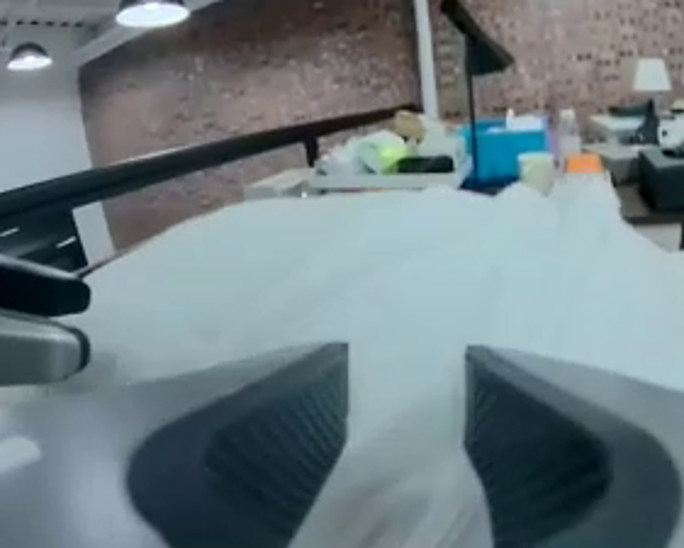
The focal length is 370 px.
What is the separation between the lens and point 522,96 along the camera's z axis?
7.517 ft

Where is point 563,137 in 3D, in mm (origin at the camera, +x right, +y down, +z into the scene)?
(640, -370, 881)

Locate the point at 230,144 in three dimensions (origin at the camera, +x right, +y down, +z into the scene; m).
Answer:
(-0.377, -0.404, 1.140)

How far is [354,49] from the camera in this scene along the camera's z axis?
8.978ft

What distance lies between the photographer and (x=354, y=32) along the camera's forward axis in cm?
266.8

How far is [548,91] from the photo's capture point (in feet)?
7.154

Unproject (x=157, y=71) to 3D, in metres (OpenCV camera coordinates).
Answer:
(-2.396, -2.335, 3.917)

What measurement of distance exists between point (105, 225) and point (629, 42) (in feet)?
24.046

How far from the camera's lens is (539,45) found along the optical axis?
2.057m

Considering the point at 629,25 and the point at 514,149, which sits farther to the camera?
the point at 629,25

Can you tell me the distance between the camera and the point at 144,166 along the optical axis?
2.951 feet

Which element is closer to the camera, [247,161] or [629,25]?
[629,25]

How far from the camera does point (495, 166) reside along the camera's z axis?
3.150ft

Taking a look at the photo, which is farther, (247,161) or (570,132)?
(247,161)

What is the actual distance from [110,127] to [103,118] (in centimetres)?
24.1

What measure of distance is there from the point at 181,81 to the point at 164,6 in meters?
1.986

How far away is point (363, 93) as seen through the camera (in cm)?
288.1

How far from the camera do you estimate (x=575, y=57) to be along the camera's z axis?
1.976 m

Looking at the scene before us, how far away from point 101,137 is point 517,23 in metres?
5.863

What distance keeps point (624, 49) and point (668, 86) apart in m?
0.823

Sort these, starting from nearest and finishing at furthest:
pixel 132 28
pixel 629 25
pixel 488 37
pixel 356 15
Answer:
pixel 488 37 < pixel 629 25 < pixel 356 15 < pixel 132 28

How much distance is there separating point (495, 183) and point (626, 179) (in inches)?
13.99

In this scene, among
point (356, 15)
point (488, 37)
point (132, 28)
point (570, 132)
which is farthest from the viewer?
point (132, 28)
